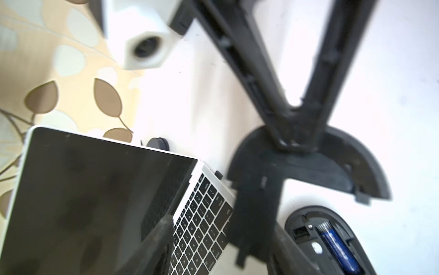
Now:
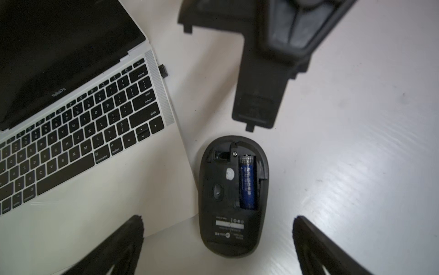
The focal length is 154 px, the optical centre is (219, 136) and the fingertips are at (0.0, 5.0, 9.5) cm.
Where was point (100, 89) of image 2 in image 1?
[186, 209]
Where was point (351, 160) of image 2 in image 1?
out of view
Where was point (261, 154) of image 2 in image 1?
[333, 216]
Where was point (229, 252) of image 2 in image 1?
out of view
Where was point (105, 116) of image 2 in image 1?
[198, 229]
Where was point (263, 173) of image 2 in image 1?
[347, 233]
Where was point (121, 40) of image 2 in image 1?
[183, 167]
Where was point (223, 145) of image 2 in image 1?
[296, 221]
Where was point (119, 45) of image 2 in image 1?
[183, 171]
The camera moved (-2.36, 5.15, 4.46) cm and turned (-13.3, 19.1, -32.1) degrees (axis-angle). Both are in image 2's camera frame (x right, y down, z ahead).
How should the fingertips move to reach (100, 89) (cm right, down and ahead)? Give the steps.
Same point in image 1: (186, 209)
Lens distortion: small, but non-square pixels can throw off triangulation
Depth ~ 21.9 cm
Right of the camera ~ -17.0 cm
Down from the camera ~ -6.4 cm
Offset = (right, down, depth) - fingertips = (-17.0, -6.4, 21.9) - (0.0, 5.0, 9.5) = (-17.0, -11.4, 12.4) cm
Between the fingers? no
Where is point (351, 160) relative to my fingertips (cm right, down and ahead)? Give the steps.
Same point in image 1: out of view, so can't triangulate
Depth ~ 13.7 cm
Right of the camera ~ 11.9 cm
Down from the camera ~ 2.0 cm
Offset = (right, down, depth) - fingertips = (11.9, 2.0, 13.7) - (0.0, 5.0, 9.5) = (11.9, -3.0, 4.2) cm
Between the fingers? no
